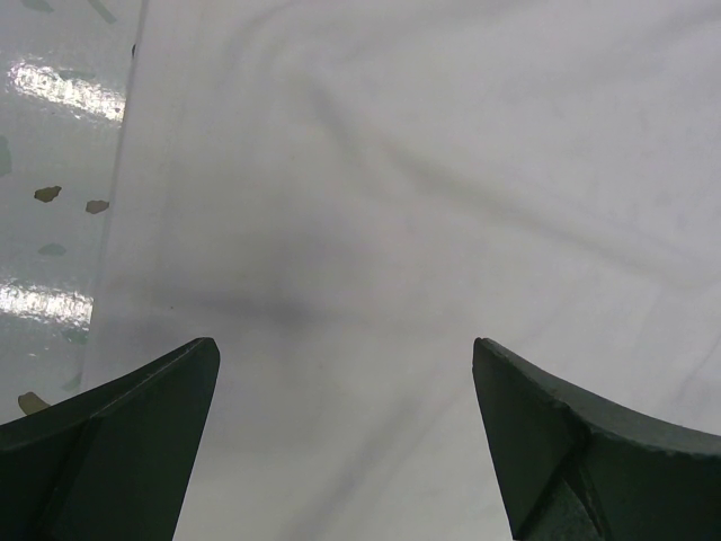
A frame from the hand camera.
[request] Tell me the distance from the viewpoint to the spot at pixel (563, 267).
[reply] The camera sees the spot at pixel (563, 267) at a depth of 26.7 cm.
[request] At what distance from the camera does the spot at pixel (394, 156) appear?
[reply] From the lens, the spot at pixel (394, 156) is about 21.2 cm away.
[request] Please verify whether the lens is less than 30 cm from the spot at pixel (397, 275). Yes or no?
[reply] Yes.
